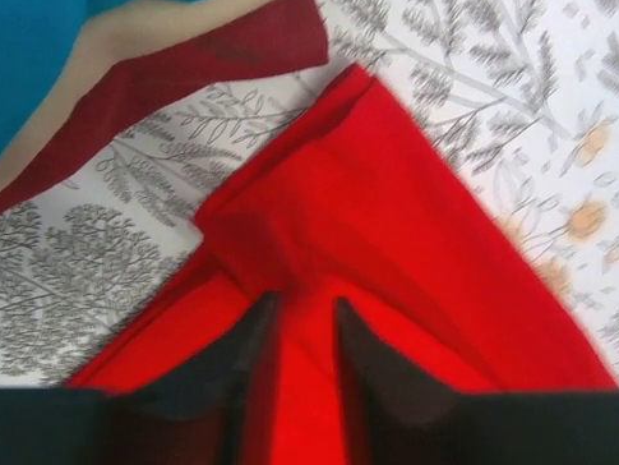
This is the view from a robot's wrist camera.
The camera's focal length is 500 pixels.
Tell me how far into the scene the turquoise t-shirt located at (26, 38) sits, measured from the camera. Give it in cm. A rough figure will do. Say it as you would aloud. Answer: Eight centimetres
Depth of the spot at pixel (134, 178) from the viewer in cm? A rough figure will do. Say it as you would aloud. Answer: Eighteen centimetres
Work out how far the spot at pixel (144, 294) is from the camera's viewpoint. Give it in cm. A rough figure will do. Say it as you would aloud. Answer: Nineteen centimetres
How far away does the spot at pixel (563, 162) sit from the point where this was shot in cm? A rough figure will do. Say it as you would aloud. Answer: Twenty-two centimetres
Going by depth from the camera, is the spot at pixel (555, 262) the nearer one relative to the spot at pixel (17, 242)? Answer: No
i need the depth for the spot at pixel (338, 113)
Give it in cm. A rough figure will do. Say it as you would aloud. Answer: Eighteen centimetres
Depth estimate for the spot at pixel (585, 5), please. Give it in cm. A rough figure will do. Say it as you would aloud. Answer: Twenty centimetres
what's the real distance the spot at pixel (555, 262) to the turquoise t-shirt located at (26, 38)
Give it in cm. A rough figure will do. Say it as you would aloud. Answer: Twenty-three centimetres
